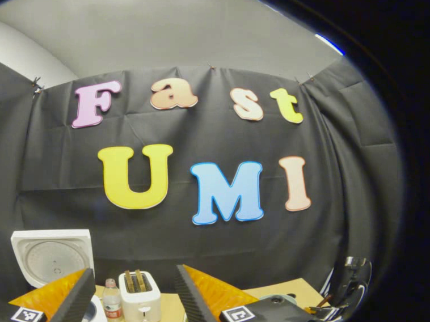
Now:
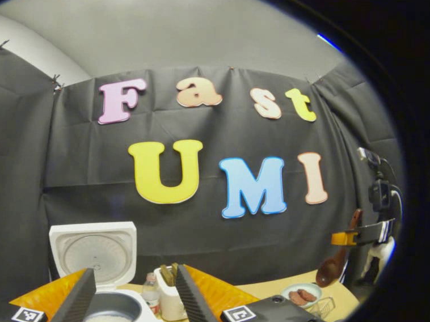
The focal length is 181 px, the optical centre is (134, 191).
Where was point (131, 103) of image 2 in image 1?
[105, 106]
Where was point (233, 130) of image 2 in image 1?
[208, 133]
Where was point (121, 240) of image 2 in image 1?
[77, 247]
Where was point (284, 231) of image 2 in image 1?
[260, 238]
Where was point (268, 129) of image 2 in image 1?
[247, 132]
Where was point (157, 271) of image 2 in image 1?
[122, 276]
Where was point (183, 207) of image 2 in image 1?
[152, 213]
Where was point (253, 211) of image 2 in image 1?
[226, 217]
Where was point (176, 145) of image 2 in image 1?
[145, 149]
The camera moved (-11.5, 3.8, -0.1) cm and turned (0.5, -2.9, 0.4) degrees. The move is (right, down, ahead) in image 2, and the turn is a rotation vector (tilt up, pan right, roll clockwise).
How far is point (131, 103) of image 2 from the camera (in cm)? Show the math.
In image 1: (105, 106)
Lens distortion: too large to triangulate
Estimated depth ≈ 98.4 cm
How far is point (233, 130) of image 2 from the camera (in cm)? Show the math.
In image 1: (208, 133)
Lens distortion: too large to triangulate
Estimated depth ≈ 81.1 cm
